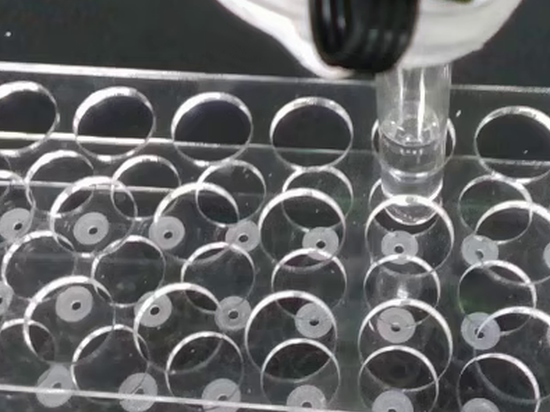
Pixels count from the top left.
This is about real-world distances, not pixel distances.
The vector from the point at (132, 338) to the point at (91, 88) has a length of 7.4 centimetres.
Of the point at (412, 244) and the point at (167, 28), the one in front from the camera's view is the point at (412, 244).
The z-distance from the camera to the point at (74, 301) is 25.8 centimetres.
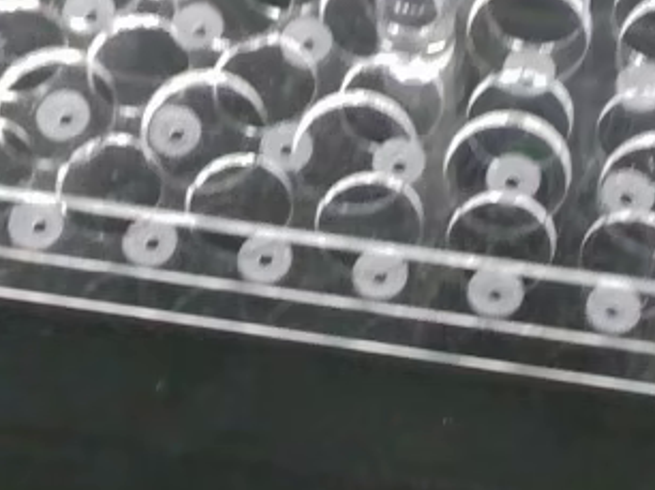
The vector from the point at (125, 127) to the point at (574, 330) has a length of 10.4 centimetres.
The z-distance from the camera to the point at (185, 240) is 27.3 centimetres.
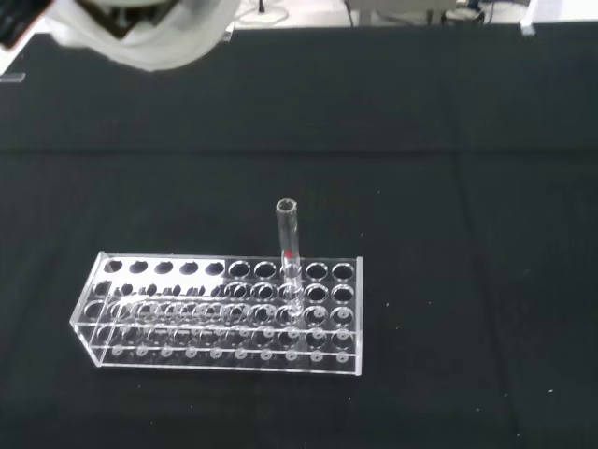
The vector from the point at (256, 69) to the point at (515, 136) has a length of 39.8 centimetres.
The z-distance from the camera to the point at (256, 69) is 89.3 centimetres.
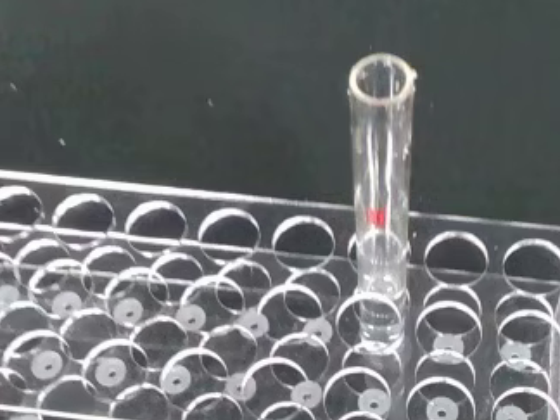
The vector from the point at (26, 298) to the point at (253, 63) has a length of 14.1 centimetres.
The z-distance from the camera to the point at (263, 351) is 38.3 centimetres.
